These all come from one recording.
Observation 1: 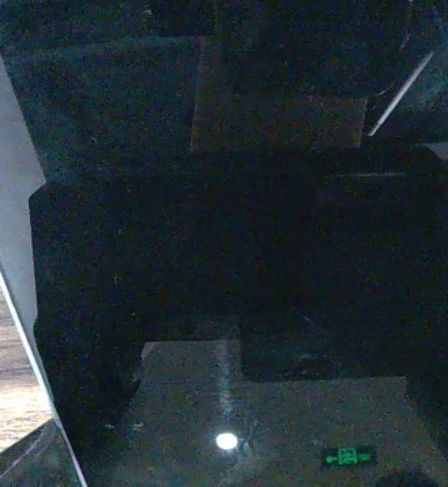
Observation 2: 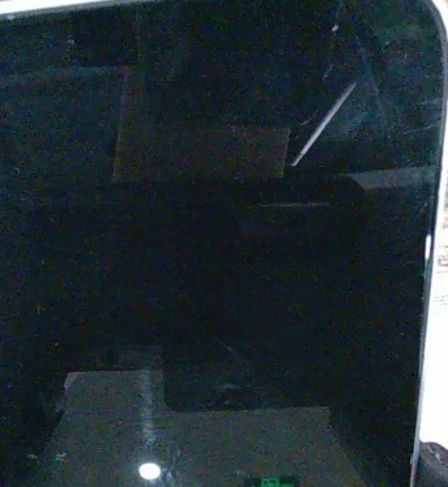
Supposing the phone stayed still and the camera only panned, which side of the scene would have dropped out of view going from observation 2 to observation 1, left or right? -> right
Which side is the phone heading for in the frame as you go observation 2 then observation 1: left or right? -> right
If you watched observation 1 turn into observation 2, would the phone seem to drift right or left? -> left
